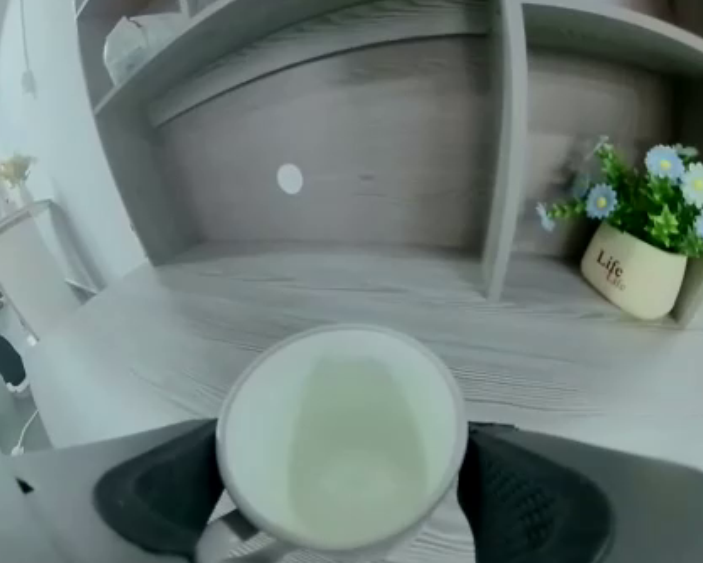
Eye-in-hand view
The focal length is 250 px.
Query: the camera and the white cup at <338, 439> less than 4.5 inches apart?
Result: Yes
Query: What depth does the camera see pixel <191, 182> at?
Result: ~18.6 inches
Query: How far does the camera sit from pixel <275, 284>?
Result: ~13.3 inches
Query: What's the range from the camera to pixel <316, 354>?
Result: ~3.6 inches
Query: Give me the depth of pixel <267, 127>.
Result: ~14.4 inches
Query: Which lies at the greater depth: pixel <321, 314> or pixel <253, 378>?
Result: Pixel <321, 314>
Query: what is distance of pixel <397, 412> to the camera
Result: ~3.0 inches
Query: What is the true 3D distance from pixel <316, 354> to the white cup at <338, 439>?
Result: ~1.2 inches
